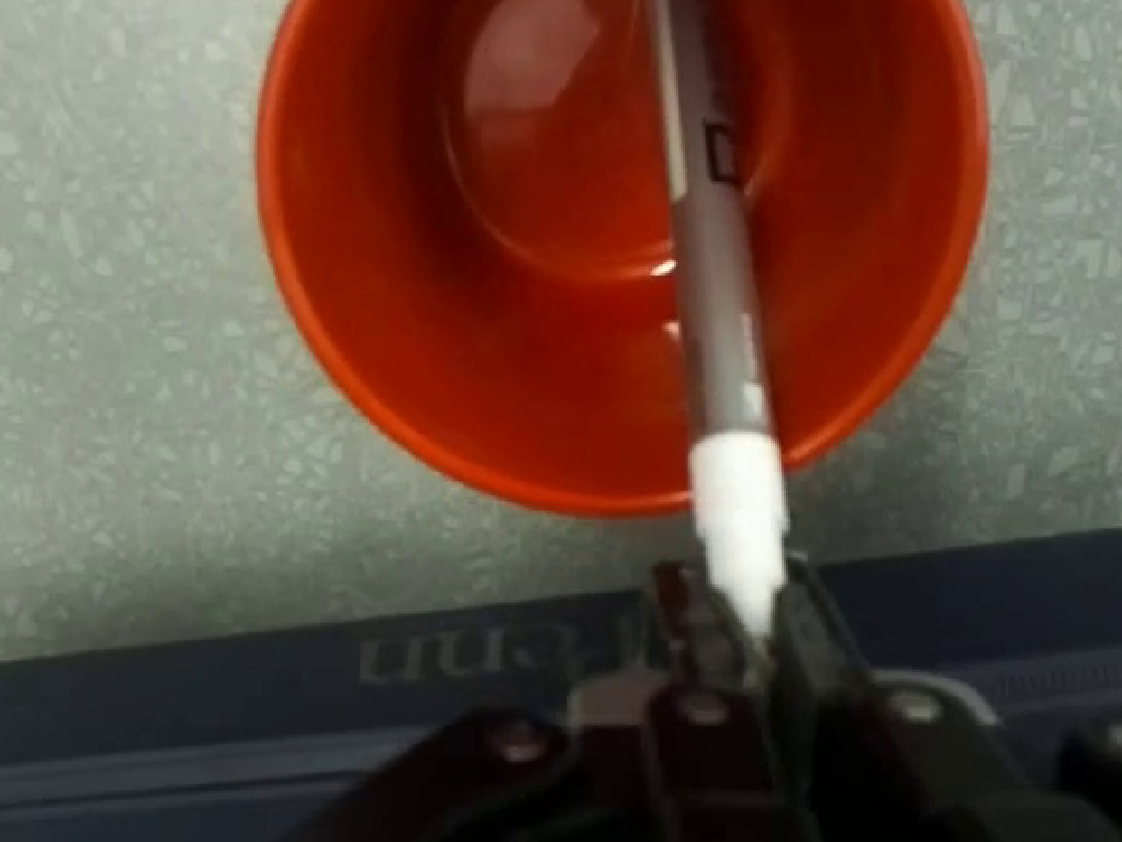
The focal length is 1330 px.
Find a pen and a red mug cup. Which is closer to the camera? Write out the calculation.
Pen: pixel (736, 450), depth: about 16.2 cm
Red mug cup: pixel (463, 176), depth: about 23.4 cm
Comparison: 16.2 < 23.4
Answer: pen
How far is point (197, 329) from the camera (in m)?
0.264
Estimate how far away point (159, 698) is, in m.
0.236
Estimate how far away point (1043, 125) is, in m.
0.236
